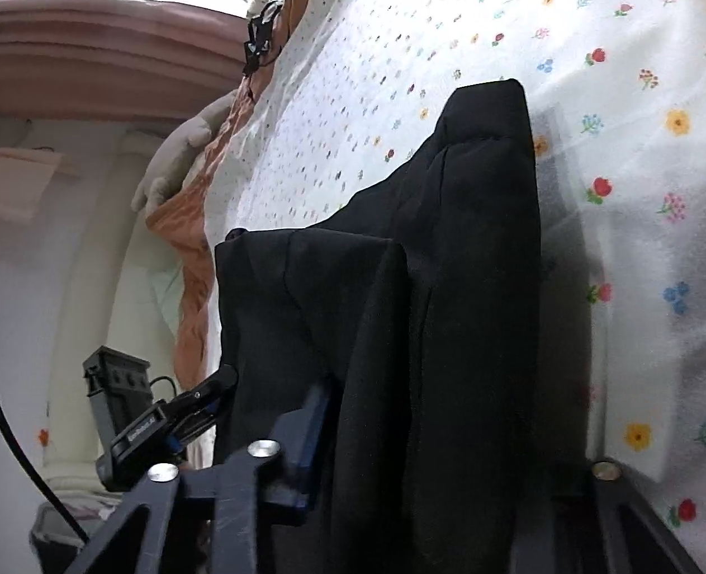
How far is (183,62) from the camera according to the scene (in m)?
1.228

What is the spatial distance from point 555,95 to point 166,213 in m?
1.225

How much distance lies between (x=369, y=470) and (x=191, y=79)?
5.943 feet

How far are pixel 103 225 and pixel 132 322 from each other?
55.4 centimetres

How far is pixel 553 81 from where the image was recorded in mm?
87

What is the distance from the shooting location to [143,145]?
155.7 cm

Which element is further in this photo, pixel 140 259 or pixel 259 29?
pixel 140 259

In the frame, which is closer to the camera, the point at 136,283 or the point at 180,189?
the point at 180,189

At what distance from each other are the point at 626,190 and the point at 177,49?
5.742 feet

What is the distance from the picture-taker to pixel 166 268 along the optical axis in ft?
4.361

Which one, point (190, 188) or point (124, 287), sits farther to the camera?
point (124, 287)

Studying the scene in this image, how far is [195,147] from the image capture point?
111.7 cm

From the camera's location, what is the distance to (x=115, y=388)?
28.7 centimetres

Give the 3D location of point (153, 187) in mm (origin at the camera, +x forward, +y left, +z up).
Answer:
(1092, 742, 366)

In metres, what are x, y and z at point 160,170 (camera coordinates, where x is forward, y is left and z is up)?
(1.102, 0.725, 0.434)

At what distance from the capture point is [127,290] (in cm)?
129.3

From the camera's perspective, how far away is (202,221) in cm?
96.9
